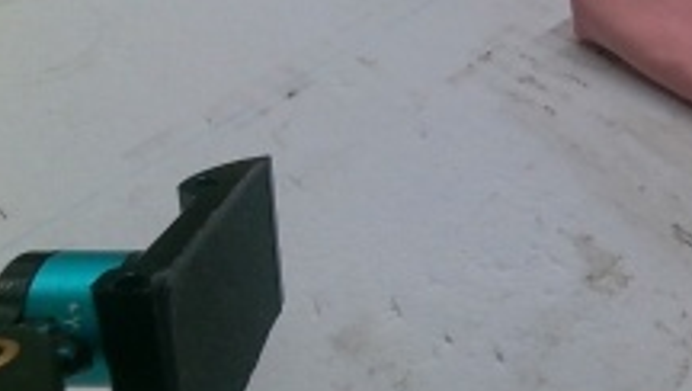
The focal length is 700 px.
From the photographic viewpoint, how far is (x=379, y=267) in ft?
0.647

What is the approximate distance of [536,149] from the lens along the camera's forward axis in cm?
22.9

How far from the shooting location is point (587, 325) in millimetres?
182

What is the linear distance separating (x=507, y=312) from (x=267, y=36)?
0.146 metres

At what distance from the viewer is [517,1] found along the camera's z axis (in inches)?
11.45

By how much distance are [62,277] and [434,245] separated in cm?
13.3

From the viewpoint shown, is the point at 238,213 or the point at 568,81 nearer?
the point at 238,213

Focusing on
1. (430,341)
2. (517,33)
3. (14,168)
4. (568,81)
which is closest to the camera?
(430,341)

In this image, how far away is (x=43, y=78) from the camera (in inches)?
10.05

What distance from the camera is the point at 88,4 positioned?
0.285 meters

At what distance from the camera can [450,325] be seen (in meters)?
0.184

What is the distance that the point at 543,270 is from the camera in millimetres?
195

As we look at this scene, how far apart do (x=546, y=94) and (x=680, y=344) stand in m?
0.107

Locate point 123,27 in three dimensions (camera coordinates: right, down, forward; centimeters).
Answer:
(-8.2, -6.3, 27.6)

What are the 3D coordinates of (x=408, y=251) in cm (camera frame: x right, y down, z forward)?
(1.9, 1.6, 20.1)

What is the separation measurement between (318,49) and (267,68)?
21 millimetres

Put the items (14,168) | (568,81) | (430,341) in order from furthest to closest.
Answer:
(568,81) > (14,168) > (430,341)

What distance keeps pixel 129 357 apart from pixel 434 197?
150 millimetres

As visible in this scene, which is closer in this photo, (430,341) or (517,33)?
(430,341)

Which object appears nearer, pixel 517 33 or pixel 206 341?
pixel 206 341

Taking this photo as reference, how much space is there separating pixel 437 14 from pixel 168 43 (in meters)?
0.105

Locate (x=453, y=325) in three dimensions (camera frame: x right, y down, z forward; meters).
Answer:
(0.029, 0.035, 0.184)

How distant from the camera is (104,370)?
0.254ft
